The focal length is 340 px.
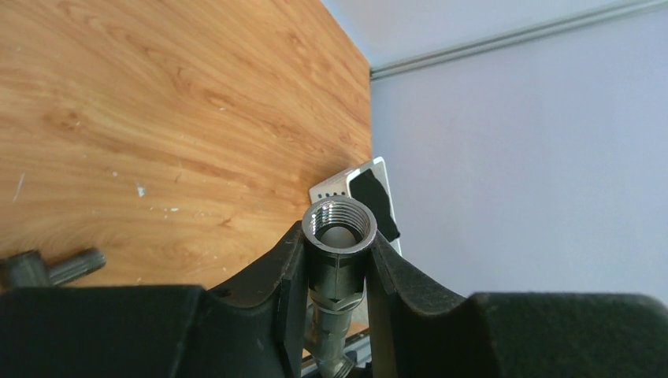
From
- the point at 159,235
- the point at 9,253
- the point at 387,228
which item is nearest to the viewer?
the point at 9,253

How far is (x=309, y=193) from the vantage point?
0.61 metres

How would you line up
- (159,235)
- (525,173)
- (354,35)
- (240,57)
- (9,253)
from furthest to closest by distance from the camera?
1. (354,35)
2. (525,173)
3. (240,57)
4. (159,235)
5. (9,253)

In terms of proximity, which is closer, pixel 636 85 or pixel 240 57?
pixel 240 57

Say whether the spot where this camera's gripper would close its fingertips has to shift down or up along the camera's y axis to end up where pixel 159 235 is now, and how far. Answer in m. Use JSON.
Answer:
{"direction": "down", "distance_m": 0.026}

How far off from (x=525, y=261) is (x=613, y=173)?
0.27 meters

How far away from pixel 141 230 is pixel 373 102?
2.673ft

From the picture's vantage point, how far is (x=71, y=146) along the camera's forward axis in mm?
284

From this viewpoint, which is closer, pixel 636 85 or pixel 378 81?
pixel 636 85

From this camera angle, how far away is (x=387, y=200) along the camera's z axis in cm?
72.8

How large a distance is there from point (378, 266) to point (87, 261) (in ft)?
0.91

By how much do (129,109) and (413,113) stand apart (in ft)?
2.52

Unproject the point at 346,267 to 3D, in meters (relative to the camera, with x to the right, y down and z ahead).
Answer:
(0.003, 0.028, 0.127)

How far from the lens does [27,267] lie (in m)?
0.23

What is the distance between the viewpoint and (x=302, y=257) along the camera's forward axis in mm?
114

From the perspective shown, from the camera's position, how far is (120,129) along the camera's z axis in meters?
0.32

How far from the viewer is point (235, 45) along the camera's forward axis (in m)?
0.47

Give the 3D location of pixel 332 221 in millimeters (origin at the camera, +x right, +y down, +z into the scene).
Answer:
(-3, 12, 144)

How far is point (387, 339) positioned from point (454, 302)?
0.02 metres

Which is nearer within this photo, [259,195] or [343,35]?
[259,195]

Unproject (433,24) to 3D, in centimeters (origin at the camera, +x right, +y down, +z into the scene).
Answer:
(23.0, -41.4, 83.1)

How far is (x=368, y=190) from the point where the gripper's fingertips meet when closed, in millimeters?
531

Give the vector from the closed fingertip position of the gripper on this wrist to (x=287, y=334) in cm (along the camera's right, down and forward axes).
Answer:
(-1.2, 1.7, -6.5)

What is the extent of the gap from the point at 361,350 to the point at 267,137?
445 millimetres

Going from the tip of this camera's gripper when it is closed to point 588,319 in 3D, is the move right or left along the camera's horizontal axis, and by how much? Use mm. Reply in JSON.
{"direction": "right", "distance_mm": 25}

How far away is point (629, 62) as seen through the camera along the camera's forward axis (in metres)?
0.75

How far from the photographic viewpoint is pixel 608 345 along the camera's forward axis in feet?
0.10
